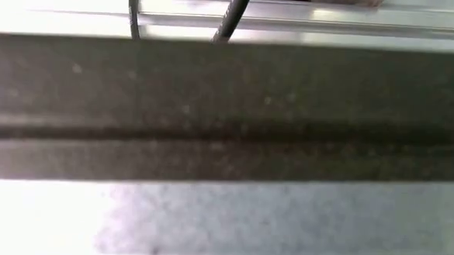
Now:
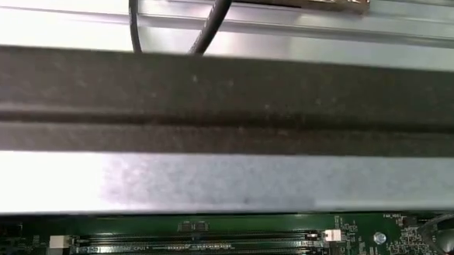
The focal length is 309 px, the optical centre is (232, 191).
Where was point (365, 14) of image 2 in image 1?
[380, 6]
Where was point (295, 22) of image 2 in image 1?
[306, 17]
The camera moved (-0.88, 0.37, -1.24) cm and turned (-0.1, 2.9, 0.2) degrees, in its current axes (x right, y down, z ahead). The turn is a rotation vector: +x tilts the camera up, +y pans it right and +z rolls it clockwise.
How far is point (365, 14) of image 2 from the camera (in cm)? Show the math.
Match in image 1: (380, 6)
Lens distortion: small
Without the rotation = (380, 6) rotated by (0.1, -2.9, -0.2) degrees = (361, 9)
Parallax in y = 9 - 14 = -5 px, too small to triangulate
Depth by eye ~ 25.2 cm
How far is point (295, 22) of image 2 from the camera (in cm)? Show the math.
Match in image 1: (306, 17)
Lens distortion: small
Without the rotation = (306, 17) rotated by (0.1, -2.9, -0.2) degrees = (289, 18)
Parallax in x = 289 - 295 = -6 px, too small to triangulate
Depth by eye ~ 24.3 cm
